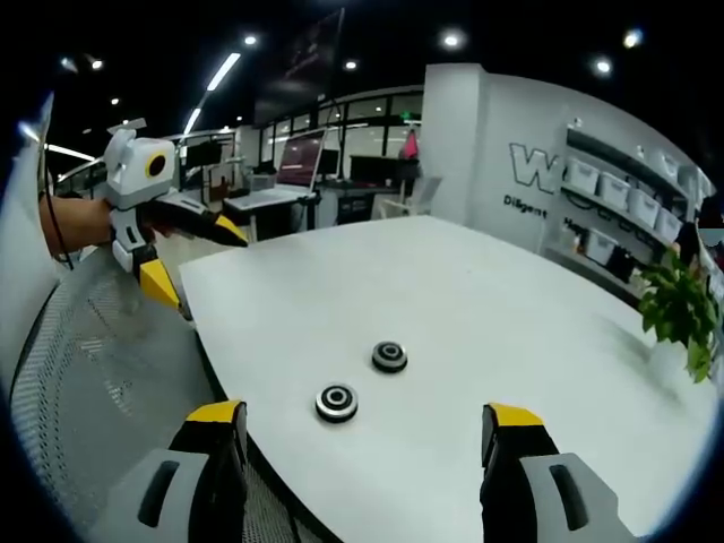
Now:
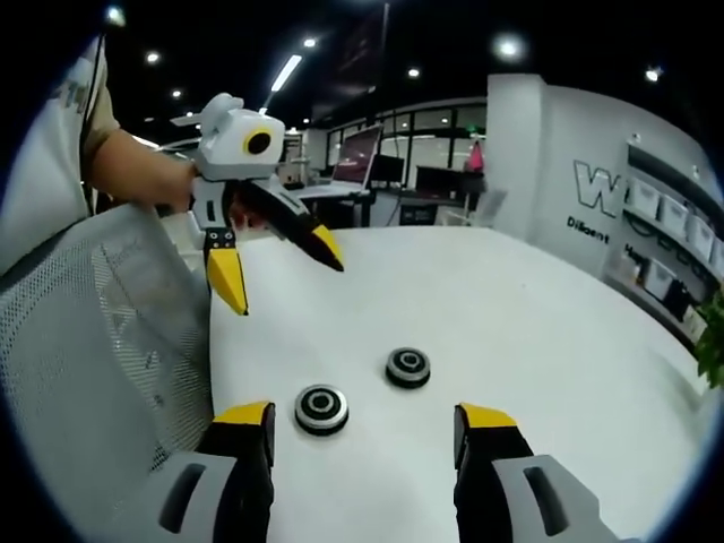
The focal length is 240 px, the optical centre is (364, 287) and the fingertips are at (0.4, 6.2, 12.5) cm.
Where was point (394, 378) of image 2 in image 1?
[380, 366]
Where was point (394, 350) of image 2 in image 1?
[376, 344]
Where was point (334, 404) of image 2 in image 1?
[347, 397]
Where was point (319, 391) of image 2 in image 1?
[334, 388]
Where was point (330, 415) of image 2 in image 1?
[344, 406]
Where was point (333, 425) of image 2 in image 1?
[346, 415]
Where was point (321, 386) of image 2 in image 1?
[335, 383]
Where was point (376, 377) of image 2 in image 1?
[365, 366]
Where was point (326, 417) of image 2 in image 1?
[341, 408]
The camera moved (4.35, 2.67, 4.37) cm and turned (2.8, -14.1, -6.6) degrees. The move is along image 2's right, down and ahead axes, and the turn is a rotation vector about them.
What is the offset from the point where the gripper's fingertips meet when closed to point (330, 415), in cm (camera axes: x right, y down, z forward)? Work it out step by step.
Same point in image 1: (344, 406)
Lens distortion: large, but it mostly cancels out here
With the camera's turn undone = (344, 406) rotated by (-2.8, 14.1, 6.6) degrees = (389, 422)
Shift in x = 389 − 330 = 59 px
Pixels from centre = 389 − 364 = 25 px
Depth = (focal length × move right − pixels from centre × move ahead) ÷ shift = (240 × 4.35 − 25 × 4.37) ÷ 59 = (1044 − 109.25) ÷ 59 = 934.75 ÷ 59 = 15.8 cm
Right of the camera ≈ -2.5 cm
Down from the camera ≈ 9.5 cm
From the fingertips = (right, down, depth) − fingertips = (-2.5, 9.5, 15.8) − (0.4, 6.2, 12.5) = (-2.9, 3.3, 3.3) cm
Would the fingertips close on that exact spot? no
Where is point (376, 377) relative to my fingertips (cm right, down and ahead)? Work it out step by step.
Same point in image 1: (365, 366)
Lens distortion: small
With the camera's turn undone = (365, 366) rotated by (-2.8, 14.1, 6.6) degrees = (415, 385)
Shift in x = 415 − 376 = 39 px
Pixels from centre = 415 − 364 = 51 px
Depth = (focal length × move right − pixels from centre × move ahead) ÷ shift = (240 × 4.35 − 51 × 4.37) ÷ 39 = (1044 − 222.87) ÷ 39 = 821.13 ÷ 39 = 21.1 cm
Right of the camera ≈ 1.0 cm
Down from the camera ≈ 8.3 cm
From the fingertips = (right, down, depth) − fingertips = (1.0, 8.3, 21.1) − (0.4, 6.2, 12.5) = (0.6, 2.1, 8.6) cm
Would the fingertips close on that exact spot? no
